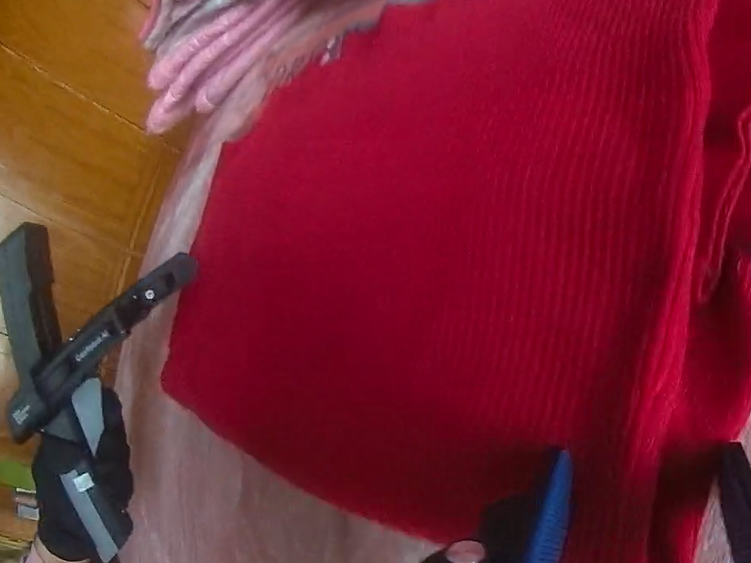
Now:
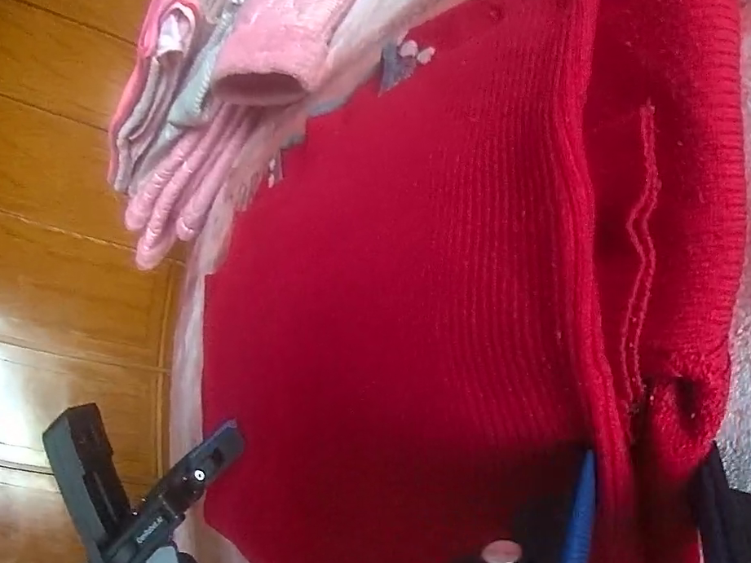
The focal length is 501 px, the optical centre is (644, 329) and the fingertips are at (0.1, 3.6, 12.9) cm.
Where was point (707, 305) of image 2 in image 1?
out of view
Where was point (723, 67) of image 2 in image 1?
out of view
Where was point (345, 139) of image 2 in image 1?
[425, 30]
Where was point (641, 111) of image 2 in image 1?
out of view
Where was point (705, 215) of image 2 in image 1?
out of view
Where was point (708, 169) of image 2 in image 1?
out of view
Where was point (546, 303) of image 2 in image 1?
[651, 167]
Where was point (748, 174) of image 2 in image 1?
out of view
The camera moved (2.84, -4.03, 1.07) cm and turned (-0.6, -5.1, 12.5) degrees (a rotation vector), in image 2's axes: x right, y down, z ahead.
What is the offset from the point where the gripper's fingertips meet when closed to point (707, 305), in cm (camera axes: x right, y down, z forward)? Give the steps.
Same point in image 1: out of view, so can't triangulate
Depth ≈ 11.2 cm
Right of the camera = (x − centre x) × depth ÷ focal length = (707 − 644) × 11.2 ÷ 501 = 1.4 cm
Down from the camera = (y − centre y) × depth ÷ focal length = (305 − 329) × 11.2 ÷ 501 = -0.5 cm
From the fingertips = (right, down, depth) − fingertips = (1.4, -0.5, 11.2) − (0.1, 3.6, 12.9) = (1.3, -4.1, -1.7) cm
Between the fingers? no
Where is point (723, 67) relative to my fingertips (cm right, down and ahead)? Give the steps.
Same point in image 1: out of view, so can't triangulate
Depth ≈ 11.5 cm
Right of the camera ≈ 2.0 cm
Down from the camera ≈ -6.8 cm
From the fingertips = (right, down, depth) − fingertips = (2.0, -6.8, 11.5) − (0.1, 3.6, 12.9) = (1.9, -10.4, -1.4) cm
Between the fingers? no
